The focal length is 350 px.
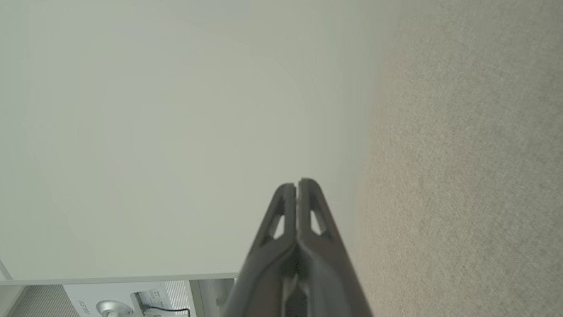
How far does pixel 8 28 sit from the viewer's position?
667 mm

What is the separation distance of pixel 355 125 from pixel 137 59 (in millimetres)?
482

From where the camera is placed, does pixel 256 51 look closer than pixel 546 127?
No

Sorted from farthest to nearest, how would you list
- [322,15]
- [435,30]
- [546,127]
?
[322,15] > [435,30] > [546,127]

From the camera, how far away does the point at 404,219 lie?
0.293m

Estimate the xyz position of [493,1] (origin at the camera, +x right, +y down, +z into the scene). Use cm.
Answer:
(11.2, -8.4, 18.0)

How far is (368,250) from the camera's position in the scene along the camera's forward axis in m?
0.401

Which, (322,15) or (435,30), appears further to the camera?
(322,15)

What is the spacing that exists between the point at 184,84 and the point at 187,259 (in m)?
0.525

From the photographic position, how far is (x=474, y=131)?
19.4cm

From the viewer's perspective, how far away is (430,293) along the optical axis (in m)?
0.245

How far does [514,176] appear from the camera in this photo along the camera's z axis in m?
0.163

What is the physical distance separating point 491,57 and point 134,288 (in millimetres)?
1427

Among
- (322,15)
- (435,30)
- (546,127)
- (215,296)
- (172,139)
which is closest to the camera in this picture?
(546,127)

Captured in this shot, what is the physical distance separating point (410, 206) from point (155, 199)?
0.748 metres

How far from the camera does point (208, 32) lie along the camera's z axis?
0.685 m

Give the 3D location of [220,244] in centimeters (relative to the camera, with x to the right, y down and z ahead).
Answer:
(-17.1, 24.2, 98.6)

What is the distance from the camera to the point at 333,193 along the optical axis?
883 mm

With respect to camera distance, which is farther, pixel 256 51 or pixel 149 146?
pixel 149 146

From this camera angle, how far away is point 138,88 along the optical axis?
741mm

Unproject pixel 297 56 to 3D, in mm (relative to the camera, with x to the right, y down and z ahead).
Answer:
(31, -197, 681)

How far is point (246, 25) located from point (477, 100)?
53.3cm

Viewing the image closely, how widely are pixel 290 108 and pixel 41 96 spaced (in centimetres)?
51.2
